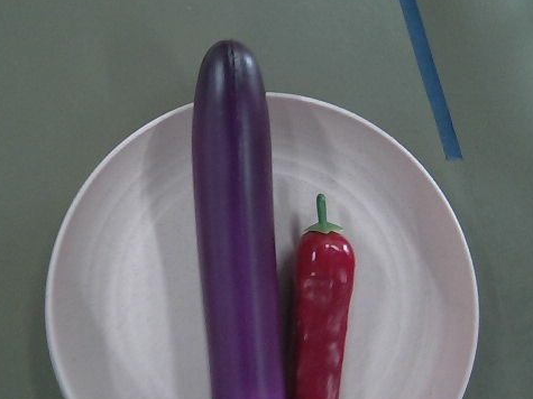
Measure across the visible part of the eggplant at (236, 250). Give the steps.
Physical size ≈ 3.7 cm
Opposite edges: (198, 253), (273, 248)
Apparent size = sqrt((273 - 198)^2 + (253 - 248)^2) = 75 px
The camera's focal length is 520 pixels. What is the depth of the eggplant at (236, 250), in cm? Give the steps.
Distance from the camera = focal length * physical size / apparent size = 520 * 3.7 / 75 = 25.7 cm
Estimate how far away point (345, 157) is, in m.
0.301
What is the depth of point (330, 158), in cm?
30.3
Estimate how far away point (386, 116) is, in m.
0.320
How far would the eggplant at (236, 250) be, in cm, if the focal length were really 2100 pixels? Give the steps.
Distance from the camera = focal length * physical size / apparent size = 2100 * 3.7 / 75 = 103.6 cm
